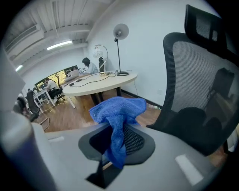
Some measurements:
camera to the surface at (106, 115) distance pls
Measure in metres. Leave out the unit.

0.095

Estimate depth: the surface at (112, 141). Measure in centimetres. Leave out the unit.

8.7

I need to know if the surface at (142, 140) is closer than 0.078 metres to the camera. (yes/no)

Yes.

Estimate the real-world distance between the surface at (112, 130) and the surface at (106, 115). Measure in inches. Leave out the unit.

1.2

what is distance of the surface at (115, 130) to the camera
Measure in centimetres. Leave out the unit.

8.6

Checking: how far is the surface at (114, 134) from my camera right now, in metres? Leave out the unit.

0.087

